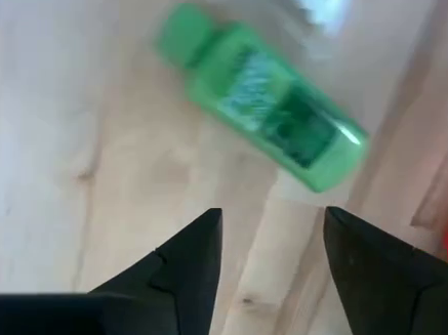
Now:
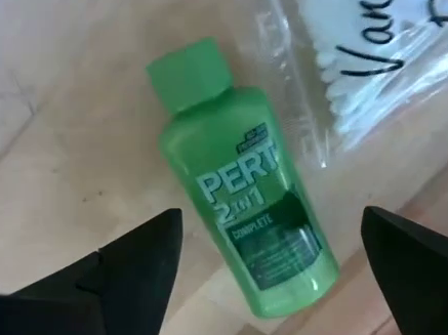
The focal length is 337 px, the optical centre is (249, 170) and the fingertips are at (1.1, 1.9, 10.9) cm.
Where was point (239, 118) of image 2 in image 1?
[228, 46]
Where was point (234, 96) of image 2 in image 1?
[222, 35]
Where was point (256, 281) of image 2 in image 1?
[301, 163]
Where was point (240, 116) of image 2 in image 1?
[228, 45]
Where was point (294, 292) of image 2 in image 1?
[332, 161]
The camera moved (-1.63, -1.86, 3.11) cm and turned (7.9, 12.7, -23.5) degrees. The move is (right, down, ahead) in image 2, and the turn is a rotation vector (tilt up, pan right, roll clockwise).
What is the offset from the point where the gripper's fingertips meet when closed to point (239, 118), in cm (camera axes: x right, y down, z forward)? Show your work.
In image 1: (228, 46)
Lens distortion: small
Without the rotation = (228, 46) rotated by (-7.9, -12.7, 23.5) degrees = (197, 80)
Disparity in x = 197 - 239 = -42 px
Pixels from centre = 197 - 249 = -52 px
Depth = (focal length * move right - pixels from centre * move ahead) / disparity = (337 * (-1.63) - (-52) * 3.11) / (-42) = (-549.31 - (-161.72)) / (-42) = -387.59 / (-42) = 9.2 cm
Right of the camera = (x - centre x) * depth / focal length = (239 - 249) * 9.2 / 337 = -0.3 cm
Down from the camera = (y - centre y) * depth / focal length = (118 - 170) * 9.2 / 337 = -1.4 cm
From the fingertips = (right, down, depth) - fingertips = (-0.3, -1.4, 9.2) - (1.1, 1.9, 10.9) = (-1.4, -3.3, -1.7) cm
Would closing now pinch that exact spot? no
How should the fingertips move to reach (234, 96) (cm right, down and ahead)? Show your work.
In image 1: (222, 35)
Lens distortion: small
Without the rotation = (222, 35) rotated by (-7.9, -12.7, 23.5) degrees = (196, 68)
Disparity in x = 196 - 234 = -38 px
Pixels from centre = 196 - 249 = -53 px
Depth = (focal length * move right - pixels from centre * move ahead) / disparity = (337 * (-1.63) - (-53) * 3.11) / (-38) = (-549.31 - (-164.83)) / (-38) = -384.48 / (-38) = 10.1 cm
Right of the camera = (x - centre x) * depth / focal length = (234 - 249) * 10.1 / 337 = -0.4 cm
Down from the camera = (y - centre y) * depth / focal length = (96 - 170) * 10.1 / 337 = -2.2 cm
From the fingertips = (right, down, depth) - fingertips = (-0.4, -2.2, 10.1) - (1.1, 1.9, 10.9) = (-1.5, -4.1, -0.8) cm
Would closing now pinch that exact spot? no
